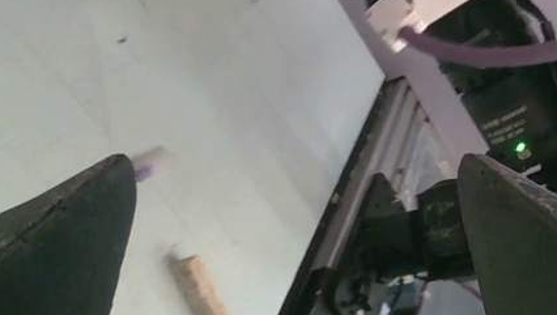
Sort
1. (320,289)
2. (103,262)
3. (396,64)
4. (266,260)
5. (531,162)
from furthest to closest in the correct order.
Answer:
1. (396,64)
2. (320,289)
3. (266,260)
4. (531,162)
5. (103,262)

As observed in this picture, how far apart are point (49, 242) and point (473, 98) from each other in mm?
268

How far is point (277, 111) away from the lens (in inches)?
22.21

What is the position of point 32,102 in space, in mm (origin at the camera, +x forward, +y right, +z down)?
(360, -156, -35)

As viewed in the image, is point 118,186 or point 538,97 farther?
point 538,97

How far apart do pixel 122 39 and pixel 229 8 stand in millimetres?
149

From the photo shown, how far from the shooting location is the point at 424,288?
2.132 ft

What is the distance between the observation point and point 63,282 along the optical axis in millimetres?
109

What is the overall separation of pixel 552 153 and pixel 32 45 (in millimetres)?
330

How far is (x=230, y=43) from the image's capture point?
53.4 centimetres

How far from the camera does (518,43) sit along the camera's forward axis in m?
0.302

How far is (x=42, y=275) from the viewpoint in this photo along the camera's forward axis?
10.0cm

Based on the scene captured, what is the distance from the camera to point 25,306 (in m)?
0.095

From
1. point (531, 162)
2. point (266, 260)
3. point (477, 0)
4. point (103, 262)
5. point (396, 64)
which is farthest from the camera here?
point (396, 64)

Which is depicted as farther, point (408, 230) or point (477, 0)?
point (408, 230)

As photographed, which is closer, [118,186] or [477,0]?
[118,186]

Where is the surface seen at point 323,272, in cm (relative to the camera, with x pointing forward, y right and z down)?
(53.7, 4.3, 10.6)

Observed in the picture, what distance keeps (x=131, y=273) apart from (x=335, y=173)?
28.4 cm

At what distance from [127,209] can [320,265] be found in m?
0.413

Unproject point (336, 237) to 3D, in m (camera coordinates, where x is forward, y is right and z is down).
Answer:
(0.564, 0.058, 0.078)

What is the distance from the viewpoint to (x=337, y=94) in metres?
0.668

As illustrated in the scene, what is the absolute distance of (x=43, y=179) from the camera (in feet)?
1.160

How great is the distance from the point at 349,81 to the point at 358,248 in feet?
0.730
